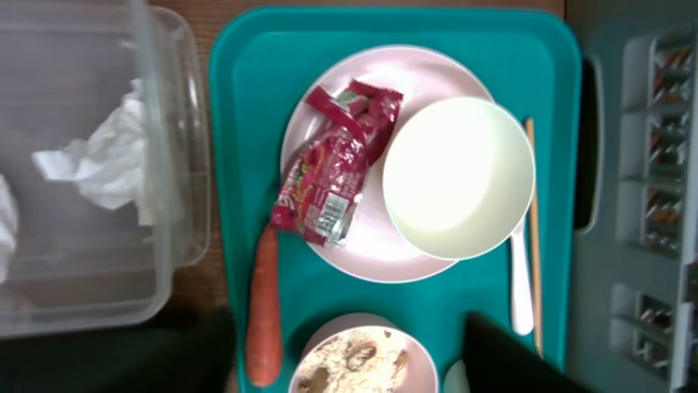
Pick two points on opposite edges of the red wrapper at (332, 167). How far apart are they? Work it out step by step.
Real size ≈ 12.5 cm
Edge pixels: (310, 242), (359, 82)
Size in the image = √((359 - 310)² + (242 - 82)²) = 167 px
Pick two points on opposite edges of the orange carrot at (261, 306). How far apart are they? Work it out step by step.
Real size ≈ 2.2 cm
Edge pixels: (250, 306), (278, 306)
Size in the image = 278 - 250 = 28 px
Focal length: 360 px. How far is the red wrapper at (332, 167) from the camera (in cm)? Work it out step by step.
Distance = focal length × real size / size in the image = 360 × 12.5 / 167 = 26.9 cm
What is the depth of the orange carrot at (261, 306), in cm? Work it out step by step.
Distance = focal length × real size / size in the image = 360 × 2.2 / 28 = 28.3 cm
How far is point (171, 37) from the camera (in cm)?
25.1
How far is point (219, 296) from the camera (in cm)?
29.4
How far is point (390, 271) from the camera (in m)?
0.296
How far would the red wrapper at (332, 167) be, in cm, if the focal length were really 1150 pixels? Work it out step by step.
Distance = focal length × real size / size in the image = 1150 × 12.5 / 167 = 86.1 cm
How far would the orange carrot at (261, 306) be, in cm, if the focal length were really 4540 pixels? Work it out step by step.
Distance = focal length × real size / size in the image = 4540 × 2.2 / 28 = 356.7 cm
